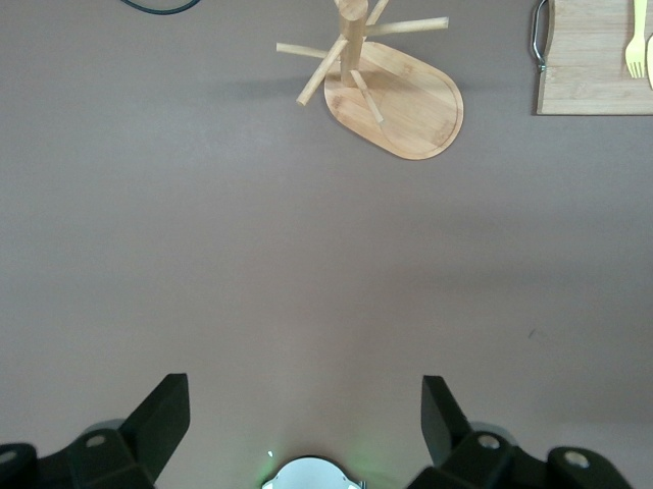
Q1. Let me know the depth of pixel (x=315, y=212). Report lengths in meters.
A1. Roughly 0.646 meters.

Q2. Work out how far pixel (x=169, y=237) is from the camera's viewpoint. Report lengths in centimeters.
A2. Looks like 66.3 centimeters.

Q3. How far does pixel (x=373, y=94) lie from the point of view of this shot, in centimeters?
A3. It's 59.7 centimeters away.

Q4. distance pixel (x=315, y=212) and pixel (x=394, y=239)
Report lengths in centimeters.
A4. Looks like 13.6 centimeters.

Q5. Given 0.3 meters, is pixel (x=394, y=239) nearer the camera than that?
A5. No

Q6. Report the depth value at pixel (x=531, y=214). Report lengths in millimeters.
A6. Somewhere near 635 millimeters.

